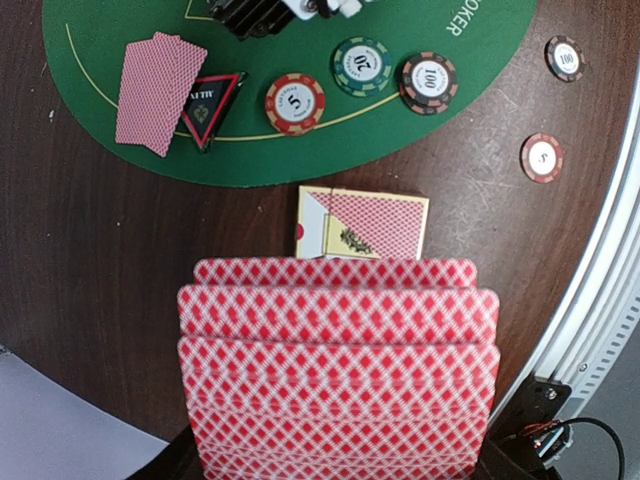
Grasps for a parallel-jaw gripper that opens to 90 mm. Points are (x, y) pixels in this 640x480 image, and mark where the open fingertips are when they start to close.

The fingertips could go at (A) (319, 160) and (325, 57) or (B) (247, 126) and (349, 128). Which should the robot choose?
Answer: B

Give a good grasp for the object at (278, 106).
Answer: [[271, 142], [326, 72]]

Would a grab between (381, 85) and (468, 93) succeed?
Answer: Yes

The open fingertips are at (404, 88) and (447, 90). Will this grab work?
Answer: No

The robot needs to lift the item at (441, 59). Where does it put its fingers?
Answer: [[409, 41], [440, 129]]

